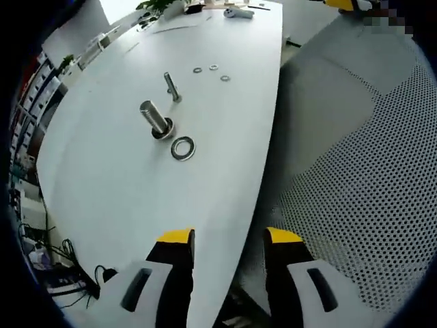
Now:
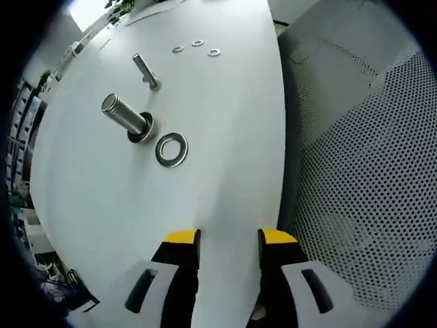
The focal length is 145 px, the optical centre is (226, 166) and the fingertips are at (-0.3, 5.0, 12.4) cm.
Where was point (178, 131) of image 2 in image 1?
[190, 136]
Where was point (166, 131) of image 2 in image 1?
[181, 134]
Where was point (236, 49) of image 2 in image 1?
[245, 77]
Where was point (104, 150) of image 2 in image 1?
[126, 140]
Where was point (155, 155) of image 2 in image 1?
[170, 150]
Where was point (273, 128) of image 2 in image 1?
[261, 143]
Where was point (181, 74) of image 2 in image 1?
[198, 92]
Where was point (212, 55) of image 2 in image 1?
[224, 80]
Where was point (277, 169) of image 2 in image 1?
[259, 174]
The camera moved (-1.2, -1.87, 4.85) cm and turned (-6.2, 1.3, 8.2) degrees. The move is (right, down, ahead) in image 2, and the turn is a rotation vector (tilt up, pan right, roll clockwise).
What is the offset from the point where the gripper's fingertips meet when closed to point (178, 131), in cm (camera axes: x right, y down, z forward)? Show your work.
Same point in image 1: (190, 136)
Lens distortion: small
With the camera's turn undone = (190, 136) rotated by (6.2, -1.3, -8.2) degrees = (180, 125)
Parallax in y = 125 - 131 = -6 px, too small to triangulate
Estimated depth ≈ 14.3 cm
Right of the camera ≈ -5.1 cm
Down from the camera ≈ -3.6 cm
From the fingertips = (right, down, depth) - fingertips = (-5.1, -3.6, 14.3) - (-0.3, 5.0, 12.4) = (-4.8, -8.6, 1.9) cm
Would closing now pinch that exact spot? no
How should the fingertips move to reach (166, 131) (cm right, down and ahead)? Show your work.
Same point in image 1: (181, 134)
Lens distortion: small
With the camera's turn undone = (181, 134) rotated by (6.2, -1.3, -8.2) degrees = (171, 124)
Parallax in y = 124 - 131 = -7 px, too small to triangulate
Estimated depth ≈ 14.3 cm
Right of the camera ≈ -6.5 cm
Down from the camera ≈ -3.7 cm
From the fingertips = (right, down, depth) - fingertips = (-6.5, -3.7, 14.3) - (-0.3, 5.0, 12.4) = (-6.2, -8.7, 1.9) cm
Would closing now pinch that exact spot? no
